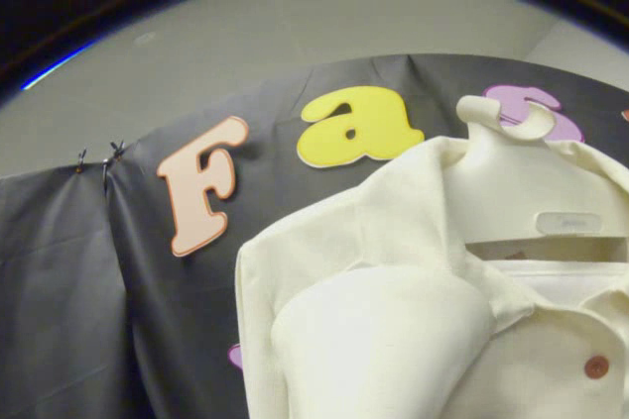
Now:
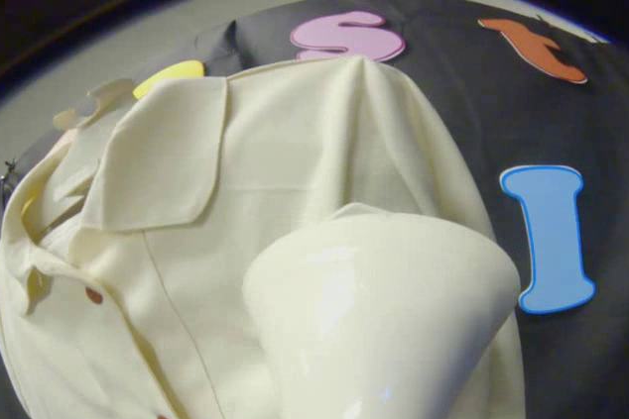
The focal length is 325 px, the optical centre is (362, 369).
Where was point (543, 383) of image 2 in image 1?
out of view
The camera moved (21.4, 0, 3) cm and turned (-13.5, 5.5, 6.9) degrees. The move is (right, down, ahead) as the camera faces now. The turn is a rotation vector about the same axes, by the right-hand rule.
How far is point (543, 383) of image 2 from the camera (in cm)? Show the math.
In image 1: out of view, so can't triangulate
Estimated depth ≈ 61.4 cm
